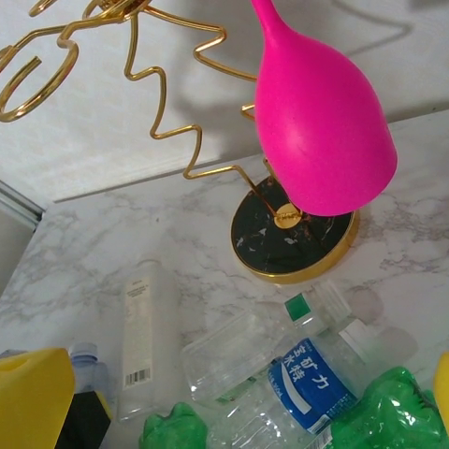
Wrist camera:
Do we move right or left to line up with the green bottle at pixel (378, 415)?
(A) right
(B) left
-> (A)
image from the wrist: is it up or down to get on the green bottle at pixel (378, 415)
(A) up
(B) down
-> (B)
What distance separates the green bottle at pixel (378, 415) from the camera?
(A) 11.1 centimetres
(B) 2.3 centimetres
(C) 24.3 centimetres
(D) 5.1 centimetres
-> (C)
